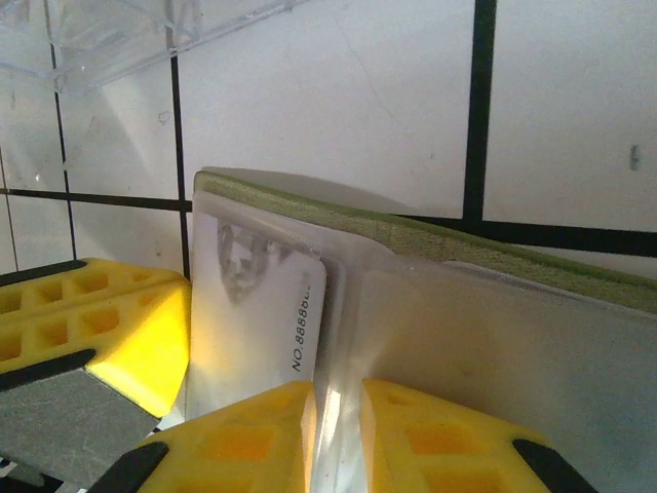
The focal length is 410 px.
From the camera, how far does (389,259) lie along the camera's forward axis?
0.09 metres

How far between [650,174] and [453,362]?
47 millimetres

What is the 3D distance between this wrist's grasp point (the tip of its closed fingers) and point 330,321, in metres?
0.02

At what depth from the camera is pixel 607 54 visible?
63 millimetres

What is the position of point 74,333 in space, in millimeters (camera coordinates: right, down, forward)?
(-70, 23, 112)

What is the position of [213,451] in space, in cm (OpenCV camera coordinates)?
(-1.9, 3.3, 6.7)

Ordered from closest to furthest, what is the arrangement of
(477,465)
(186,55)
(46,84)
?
(477,465) → (186,55) → (46,84)

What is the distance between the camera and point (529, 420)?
0.07 metres

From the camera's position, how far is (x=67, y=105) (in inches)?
7.28

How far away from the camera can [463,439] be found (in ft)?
0.22

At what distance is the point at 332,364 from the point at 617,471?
0.190 feet

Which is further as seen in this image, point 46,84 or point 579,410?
point 46,84

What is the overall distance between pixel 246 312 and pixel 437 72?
7.7 cm

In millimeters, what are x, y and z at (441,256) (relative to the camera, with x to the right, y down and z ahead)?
(23, 1, 83)

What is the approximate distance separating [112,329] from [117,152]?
7.8cm

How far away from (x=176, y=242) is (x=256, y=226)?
0.05 m

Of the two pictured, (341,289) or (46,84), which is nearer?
(341,289)

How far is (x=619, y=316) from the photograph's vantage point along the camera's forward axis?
0.213 feet

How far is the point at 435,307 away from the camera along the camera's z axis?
3.30 inches

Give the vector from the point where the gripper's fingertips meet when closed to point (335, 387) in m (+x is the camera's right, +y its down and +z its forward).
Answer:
(0.000, -0.001, 0.007)

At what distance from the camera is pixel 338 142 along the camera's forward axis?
9.6 centimetres

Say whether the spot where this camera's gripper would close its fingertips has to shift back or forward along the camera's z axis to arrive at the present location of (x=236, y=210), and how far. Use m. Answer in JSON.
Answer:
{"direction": "forward", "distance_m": 0.021}

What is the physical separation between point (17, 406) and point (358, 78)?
11.3 cm

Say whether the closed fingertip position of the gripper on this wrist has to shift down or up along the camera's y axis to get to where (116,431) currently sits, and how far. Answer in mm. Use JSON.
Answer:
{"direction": "down", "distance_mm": 19}

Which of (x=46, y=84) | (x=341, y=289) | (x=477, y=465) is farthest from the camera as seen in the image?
(x=46, y=84)

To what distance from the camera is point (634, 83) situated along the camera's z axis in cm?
6.1

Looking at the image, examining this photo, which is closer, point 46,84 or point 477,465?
point 477,465
